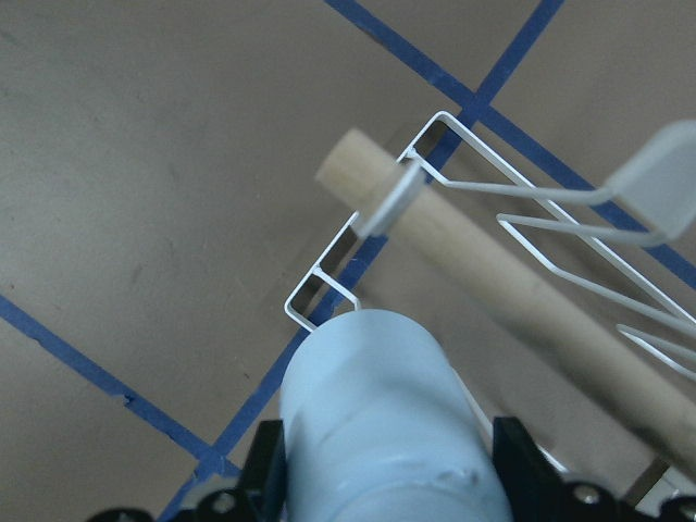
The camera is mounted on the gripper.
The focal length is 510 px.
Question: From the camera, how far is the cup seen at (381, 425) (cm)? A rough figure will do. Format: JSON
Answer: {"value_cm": 13}

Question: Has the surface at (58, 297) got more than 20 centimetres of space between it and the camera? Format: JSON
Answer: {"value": true}

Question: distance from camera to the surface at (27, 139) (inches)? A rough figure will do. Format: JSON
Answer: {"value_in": 11}

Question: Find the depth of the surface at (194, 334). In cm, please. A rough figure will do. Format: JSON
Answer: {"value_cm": 28}

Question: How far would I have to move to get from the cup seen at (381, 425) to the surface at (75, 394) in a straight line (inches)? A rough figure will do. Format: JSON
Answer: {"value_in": 9}

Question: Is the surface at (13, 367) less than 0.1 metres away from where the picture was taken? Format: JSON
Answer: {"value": false}

